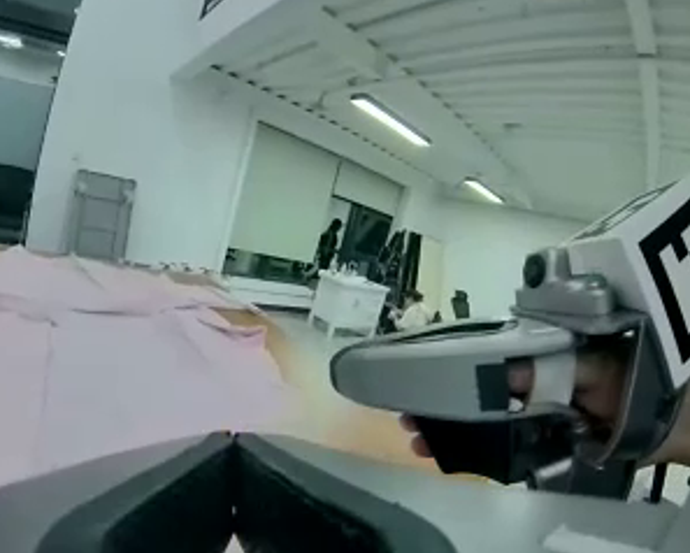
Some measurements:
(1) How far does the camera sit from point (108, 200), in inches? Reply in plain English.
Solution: In this image, the depth of point (108, 200) is roughly 119.2 inches.
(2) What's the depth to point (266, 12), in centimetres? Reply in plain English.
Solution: In this image, the depth of point (266, 12) is roughly 195.6 centimetres.
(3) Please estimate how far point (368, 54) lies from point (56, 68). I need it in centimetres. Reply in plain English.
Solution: As the crow flies, point (368, 54) to point (56, 68) is 327.4 centimetres.
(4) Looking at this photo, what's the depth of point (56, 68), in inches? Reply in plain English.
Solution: The depth of point (56, 68) is 101.2 inches.
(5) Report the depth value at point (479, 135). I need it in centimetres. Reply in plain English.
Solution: The depth of point (479, 135) is 405.7 centimetres.
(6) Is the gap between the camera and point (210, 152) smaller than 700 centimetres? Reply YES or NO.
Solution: YES
